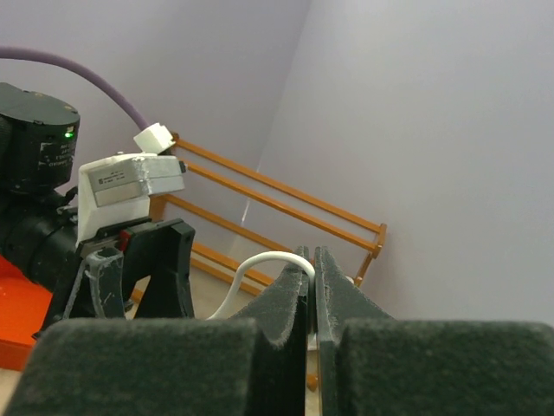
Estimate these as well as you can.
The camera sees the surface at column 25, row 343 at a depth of 0.647 metres.
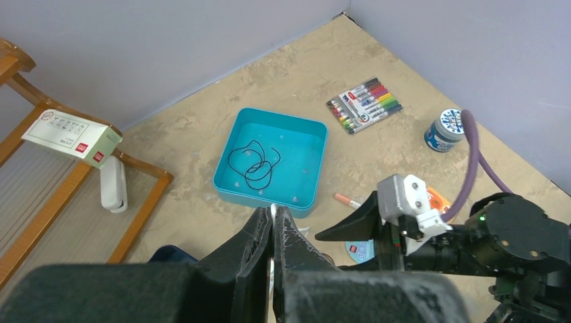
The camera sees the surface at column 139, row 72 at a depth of 0.554 metres.
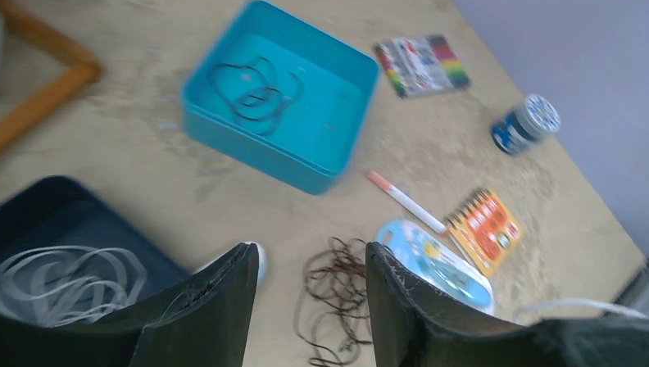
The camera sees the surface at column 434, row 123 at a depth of 0.520 metres.
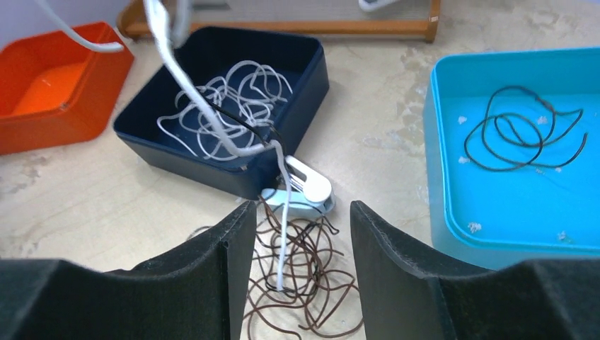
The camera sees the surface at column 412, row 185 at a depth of 0.289 metres.
